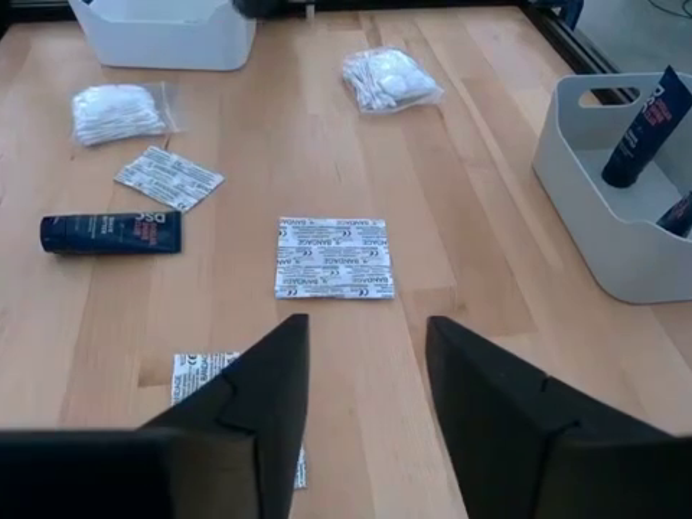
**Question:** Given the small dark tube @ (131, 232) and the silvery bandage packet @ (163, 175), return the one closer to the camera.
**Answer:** The small dark tube.

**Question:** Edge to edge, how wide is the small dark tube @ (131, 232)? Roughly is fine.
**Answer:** 0.03 m.

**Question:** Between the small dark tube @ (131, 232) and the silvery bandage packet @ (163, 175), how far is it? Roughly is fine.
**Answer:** 0.09 m.

